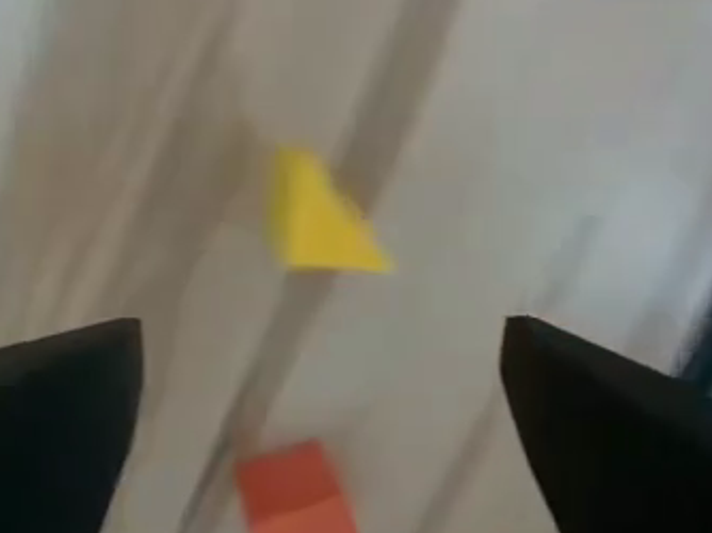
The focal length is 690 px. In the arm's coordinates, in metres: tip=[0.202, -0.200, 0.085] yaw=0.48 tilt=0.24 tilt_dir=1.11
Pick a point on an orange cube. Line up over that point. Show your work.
Orange cube: at (297, 521)
Going straight down, the gripper lands at: (233, 227)
Offset right in the image: about 0.013 m
Offset up in the image: about -0.080 m
Image right, in the arm's axes = (cos(yaw), sin(yaw)) = (cos(0.48), sin(0.48)) = (0.887, 0.462)
Image up, in the arm's axes = (-sin(yaw), cos(yaw)) = (-0.462, 0.887)
Move = offset right * image right + offset up * image up = 0.013 * (0.887, 0.462) + (-0.080) * (-0.462, 0.887) = (0.048, -0.065) m
Target = tip + move = (0.202, -0.200) + (0.048, -0.065) = (0.250, -0.265) m
Distance to move = sqrt(0.048^2 + (-0.065)^2) = 0.081 m
Already lined up (within 0.02 m)? 0.081 >= 0.02, so no
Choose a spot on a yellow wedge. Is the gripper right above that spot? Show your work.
Yellow wedge: at (320, 218)
Going straight down, the gripper lands at: (233, 227)
Offset right in the image: about 0.018 m
Offset up in the image: about 0.008 m
Image right, in the arm's axes = (cos(yaw), sin(yaw)) = (cos(0.48), sin(0.48)) = (0.887, 0.462)
Image up, in the arm's axes = (-sin(yaw), cos(yaw)) = (-0.462, 0.887)
Move = offset right * image right + offset up * image up = 0.018 * (0.887, 0.462) + 0.008 * (-0.462, 0.887) = (0.012, 0.015) m
Target = tip + move = (0.202, -0.200) + (0.012, 0.015) = (0.214, -0.185) m
Distance to move = sqrt(0.012^2 + 0.015^2) = 0.019 m
Lined up (within 0.02 m)? 0.019 < 0.02, so yes
